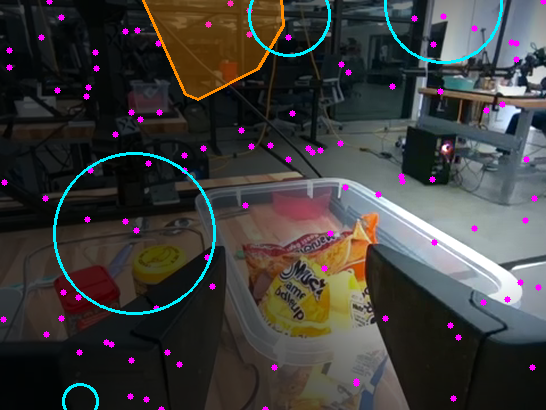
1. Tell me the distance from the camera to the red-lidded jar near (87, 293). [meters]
Looks like 0.34 m.
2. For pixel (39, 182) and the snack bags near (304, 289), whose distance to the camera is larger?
My answer is pixel (39, 182).
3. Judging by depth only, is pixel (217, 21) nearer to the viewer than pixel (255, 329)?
No.
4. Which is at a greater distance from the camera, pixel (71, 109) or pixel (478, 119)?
I think pixel (478, 119).
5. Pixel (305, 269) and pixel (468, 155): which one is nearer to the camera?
Pixel (305, 269) is in front.
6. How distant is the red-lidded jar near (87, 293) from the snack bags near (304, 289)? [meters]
Straight line: 0.21 m.
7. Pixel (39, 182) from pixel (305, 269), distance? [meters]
About 1.67 m.
